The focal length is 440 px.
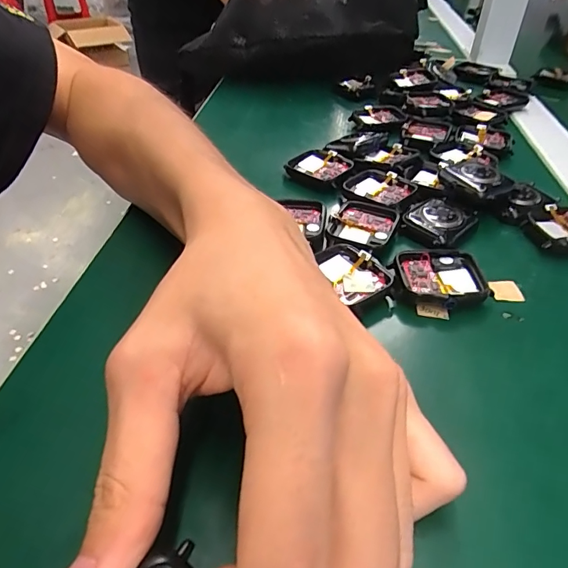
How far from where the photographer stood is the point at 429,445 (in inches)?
5.66

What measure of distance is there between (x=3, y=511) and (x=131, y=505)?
0.236ft

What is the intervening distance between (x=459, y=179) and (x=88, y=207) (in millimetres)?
1766

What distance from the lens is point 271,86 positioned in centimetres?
46.8

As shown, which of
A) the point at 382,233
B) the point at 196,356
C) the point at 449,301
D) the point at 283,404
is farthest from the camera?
the point at 382,233

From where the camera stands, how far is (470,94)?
1.421 ft

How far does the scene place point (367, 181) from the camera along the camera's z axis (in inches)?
11.97

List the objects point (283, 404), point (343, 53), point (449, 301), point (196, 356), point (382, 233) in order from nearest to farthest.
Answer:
point (283, 404) → point (196, 356) → point (449, 301) → point (382, 233) → point (343, 53)

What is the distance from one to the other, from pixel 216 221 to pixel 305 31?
1.177ft

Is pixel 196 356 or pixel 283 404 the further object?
pixel 196 356

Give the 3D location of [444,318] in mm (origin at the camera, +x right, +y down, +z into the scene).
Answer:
(79, 17, 218)

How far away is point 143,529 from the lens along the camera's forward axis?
0.110 m

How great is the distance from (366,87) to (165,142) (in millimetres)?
291

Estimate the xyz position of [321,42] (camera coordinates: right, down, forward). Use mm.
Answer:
(37, -240, 441)

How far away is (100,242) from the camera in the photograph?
1.743 meters

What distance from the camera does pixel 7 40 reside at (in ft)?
0.913

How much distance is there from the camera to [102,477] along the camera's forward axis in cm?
11.7

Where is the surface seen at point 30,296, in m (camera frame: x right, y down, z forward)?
(-0.761, 0.038, 1.335)

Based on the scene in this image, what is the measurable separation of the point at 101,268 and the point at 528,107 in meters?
0.413

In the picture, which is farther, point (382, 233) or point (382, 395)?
point (382, 233)

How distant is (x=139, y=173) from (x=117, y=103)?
66 millimetres

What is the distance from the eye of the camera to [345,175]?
309mm

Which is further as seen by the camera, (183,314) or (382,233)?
(382,233)
